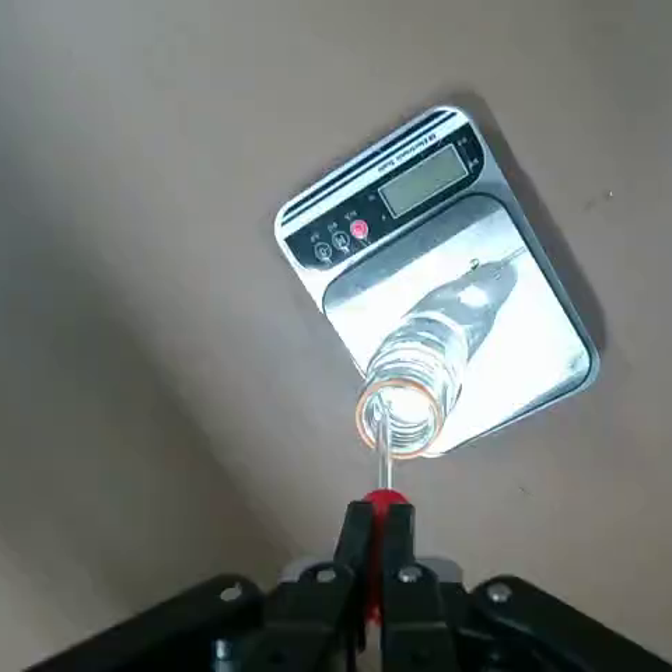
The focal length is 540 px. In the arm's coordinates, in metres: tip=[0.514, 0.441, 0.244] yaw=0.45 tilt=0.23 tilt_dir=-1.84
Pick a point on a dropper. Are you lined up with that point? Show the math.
Dropper: pixel (378, 506)
Going straight down, the gripper lands at: (425, 402)
Gap right in the picture ≈ 0.001 m
Gap up in the picture ≈ 0.013 m (measured parallel to the ground, though from here the point appears below the landing spot)
Picture right, in the arm's axes = (cos(yaw), sin(yaw)) = (cos(0.45), sin(0.45)) = (0.900, 0.435)
Picture up, in the arm's axes = (-sin(yaw), cos(yaw)) = (-0.435, 0.900)
Move = gap right × picture right + gap up × picture up = 0.001 × (0.900, 0.435) + 0.013 × (-0.435, 0.900) = (-0.005, 0.012) m
Target = tip + move = (0.514, 0.441) + (-0.005, 0.012) = (0.509, 0.453) m
Length of the move = √((-0.005)² + 0.012²) = 0.013 m
Lined up (within 0.02 m)? 0.013 < 0.02, so yes
